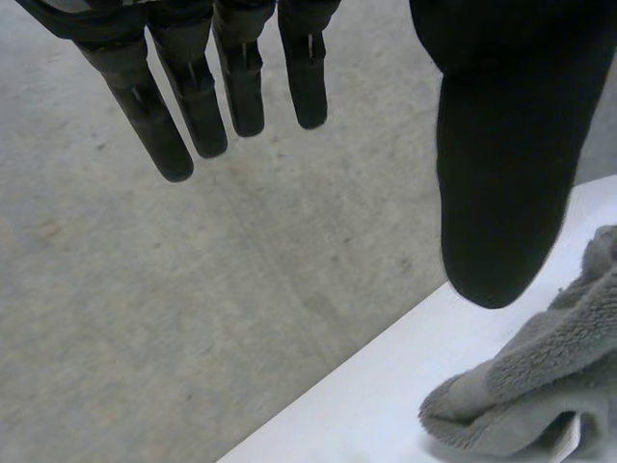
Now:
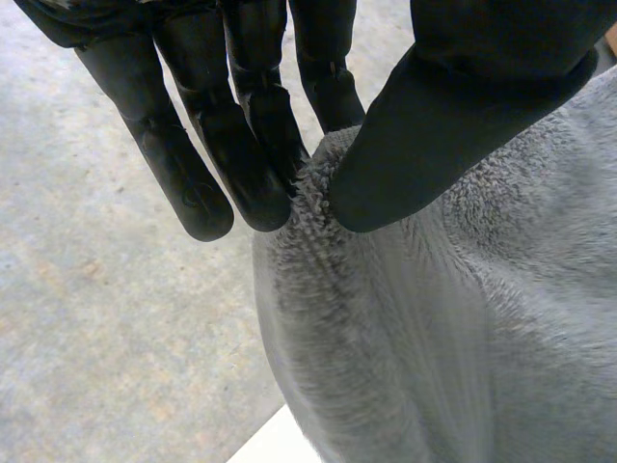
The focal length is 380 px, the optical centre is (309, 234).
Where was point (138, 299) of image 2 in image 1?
[100, 273]
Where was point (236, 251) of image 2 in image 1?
[224, 233]
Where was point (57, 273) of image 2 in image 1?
[10, 230]
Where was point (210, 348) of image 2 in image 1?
[177, 344]
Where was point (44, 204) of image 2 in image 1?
[11, 150]
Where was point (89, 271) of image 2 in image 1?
[47, 233]
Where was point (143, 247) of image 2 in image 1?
[115, 214]
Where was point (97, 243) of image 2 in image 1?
[64, 202]
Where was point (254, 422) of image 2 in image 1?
[218, 445]
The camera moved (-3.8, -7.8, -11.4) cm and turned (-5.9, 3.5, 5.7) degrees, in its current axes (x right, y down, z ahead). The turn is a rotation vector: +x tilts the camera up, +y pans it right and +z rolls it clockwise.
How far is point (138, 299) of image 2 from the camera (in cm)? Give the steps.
Same point in image 1: (100, 273)
Lens distortion: small
With the camera's turn undone = (100, 273) rotated by (5.9, -3.5, -5.7) degrees = (74, 257)
Shift in x = 74 - 138 = -64 px
Pixels from centre = 74 - 309 = -235 px
Depth = (focal length * move right - pixels from centre * move ahead) / shift = (380 * (-3.8) - (-235) * (-11.4)) / (-64) = (-1444 - 2679) / (-64) = -4123 / (-64) = 64.4 cm
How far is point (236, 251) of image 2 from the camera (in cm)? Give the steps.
Same point in image 1: (224, 233)
Lens distortion: small
With the camera's turn undone = (224, 233) rotated by (5.9, -3.5, -5.7) degrees = (197, 203)
Shift in y = 203 - 251 = -48 px
Pixels from centre = 203 - 234 = -31 px
Depth = (focal length * move down - pixels from centre * move ahead) / shift = (380 * (-7.8) - (-31) * (-11.4)) / (-48) = (-2964 - 353.4) / (-48) = -3317.4 / (-48) = 69.1 cm
